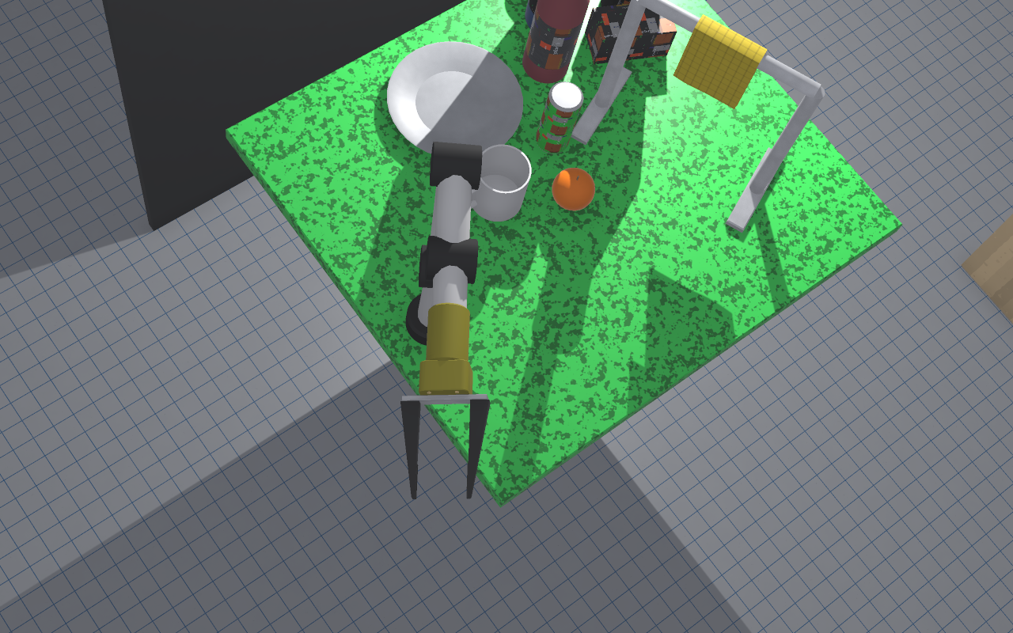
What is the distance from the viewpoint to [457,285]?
175.0cm

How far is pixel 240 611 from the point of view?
277.9 cm

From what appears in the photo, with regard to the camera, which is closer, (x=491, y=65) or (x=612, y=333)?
(x=612, y=333)

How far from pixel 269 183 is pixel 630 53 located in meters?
0.626

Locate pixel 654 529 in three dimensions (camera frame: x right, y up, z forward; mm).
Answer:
(311, -450, 2963)

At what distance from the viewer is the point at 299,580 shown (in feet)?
9.249

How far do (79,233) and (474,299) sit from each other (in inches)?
51.31

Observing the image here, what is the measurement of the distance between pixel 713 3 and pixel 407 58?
1.514 metres

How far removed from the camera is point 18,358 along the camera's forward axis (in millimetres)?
2920

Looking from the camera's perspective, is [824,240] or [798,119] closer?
[798,119]

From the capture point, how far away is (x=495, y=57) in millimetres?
2251

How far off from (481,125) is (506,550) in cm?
104.3

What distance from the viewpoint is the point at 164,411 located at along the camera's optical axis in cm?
291.8

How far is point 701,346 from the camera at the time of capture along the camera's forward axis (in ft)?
6.958

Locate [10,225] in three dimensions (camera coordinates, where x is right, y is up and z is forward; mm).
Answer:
(-1071, 196, 3034)

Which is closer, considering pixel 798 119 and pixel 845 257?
pixel 798 119

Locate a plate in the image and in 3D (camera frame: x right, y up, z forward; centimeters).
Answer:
(454, 96), at (-8.2, 34.9, 222.9)

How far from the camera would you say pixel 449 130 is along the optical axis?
7.231 ft

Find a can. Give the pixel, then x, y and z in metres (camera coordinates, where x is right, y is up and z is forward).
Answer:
(559, 117), at (0.079, 0.300, 2.115)
